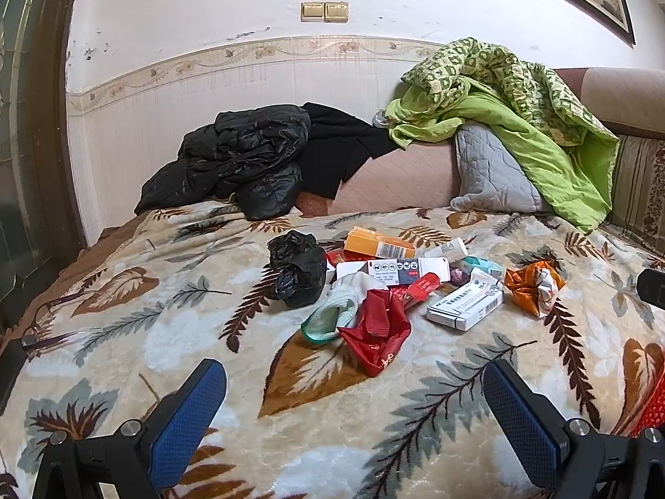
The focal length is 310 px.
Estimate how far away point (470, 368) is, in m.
0.259
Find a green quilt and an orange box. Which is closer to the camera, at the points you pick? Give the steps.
Green quilt: at (564, 149), depth ≈ 75.1 cm
Orange box: at (363, 241), depth ≈ 45.0 cm
Depths: 45.0 < 75.1
Answer: orange box
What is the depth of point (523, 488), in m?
0.158
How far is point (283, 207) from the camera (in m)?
0.725
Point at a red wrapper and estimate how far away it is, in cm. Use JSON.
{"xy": [382, 328], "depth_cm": 28.4}
